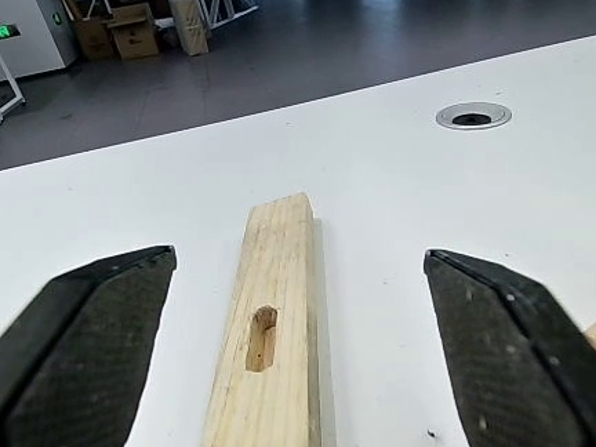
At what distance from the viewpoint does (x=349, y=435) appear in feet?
0.47

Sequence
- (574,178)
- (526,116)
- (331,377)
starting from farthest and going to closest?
(526,116) → (574,178) → (331,377)

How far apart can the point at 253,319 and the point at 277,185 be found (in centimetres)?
15.4

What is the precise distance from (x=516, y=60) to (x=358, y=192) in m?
0.30

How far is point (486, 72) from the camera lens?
434 mm

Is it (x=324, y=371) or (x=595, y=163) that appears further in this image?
(x=595, y=163)

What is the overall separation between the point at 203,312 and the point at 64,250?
0.13 m

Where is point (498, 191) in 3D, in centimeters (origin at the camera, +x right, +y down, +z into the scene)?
(12.2, -2.0, 25.2)

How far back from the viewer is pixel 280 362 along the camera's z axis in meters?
0.14

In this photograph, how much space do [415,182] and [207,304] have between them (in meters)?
0.16

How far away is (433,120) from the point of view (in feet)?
1.17

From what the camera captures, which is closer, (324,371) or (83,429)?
(83,429)

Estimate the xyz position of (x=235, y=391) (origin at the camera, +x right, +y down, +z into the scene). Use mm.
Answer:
(-21, 56, 139)

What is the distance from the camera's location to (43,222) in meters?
0.31

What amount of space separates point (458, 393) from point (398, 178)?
21.8 cm

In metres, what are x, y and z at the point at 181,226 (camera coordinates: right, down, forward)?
(-0.077, 0.002, 0.277)

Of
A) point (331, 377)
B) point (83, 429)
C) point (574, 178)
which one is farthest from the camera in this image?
point (574, 178)

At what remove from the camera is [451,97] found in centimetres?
39.3

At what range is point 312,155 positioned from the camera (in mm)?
339

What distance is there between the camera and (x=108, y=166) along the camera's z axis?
0.38 meters

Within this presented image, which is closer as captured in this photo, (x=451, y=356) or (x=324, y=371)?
(x=451, y=356)

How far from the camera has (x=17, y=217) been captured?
1.069 ft

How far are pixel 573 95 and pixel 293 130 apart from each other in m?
0.24
